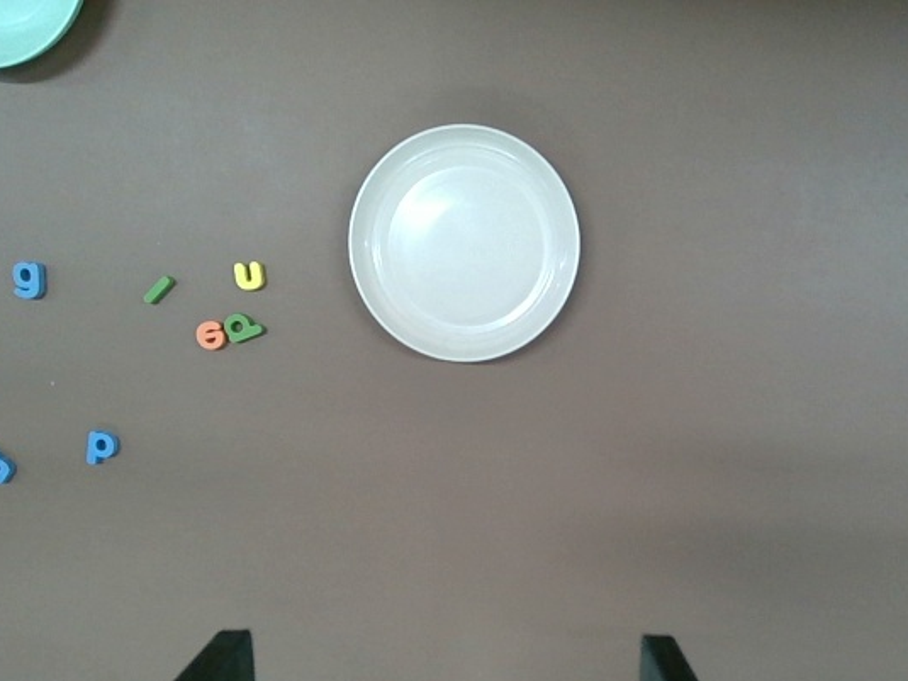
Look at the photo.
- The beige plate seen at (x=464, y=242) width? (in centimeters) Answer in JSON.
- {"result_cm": 20.1}
